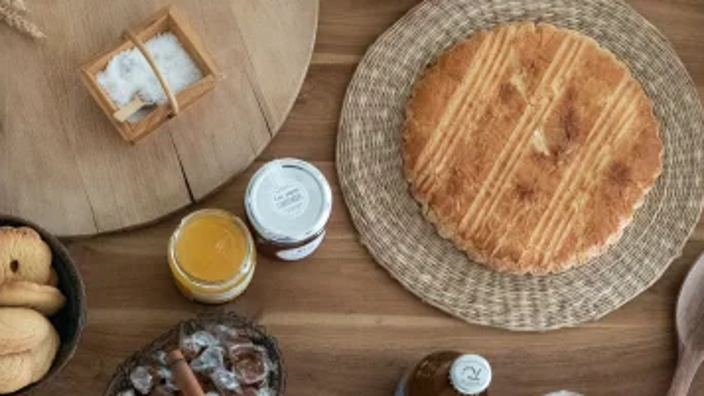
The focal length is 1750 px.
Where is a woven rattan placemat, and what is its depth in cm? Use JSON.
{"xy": [422, 241], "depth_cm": 143.8}
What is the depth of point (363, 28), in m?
1.50
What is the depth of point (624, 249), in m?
1.44
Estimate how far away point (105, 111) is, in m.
1.42
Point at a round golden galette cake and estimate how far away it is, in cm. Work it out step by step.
Position in the image: (531, 146)
Edge pixels: (407, 105), (649, 188)
Size in the image = √((649 - 407)² + (188 - 105)²) = 256 px
Actual size ≈ 21.2 cm
Depth = focal length · actual size / size in the image = 1750 · 21.2 / 256 = 144.9 cm
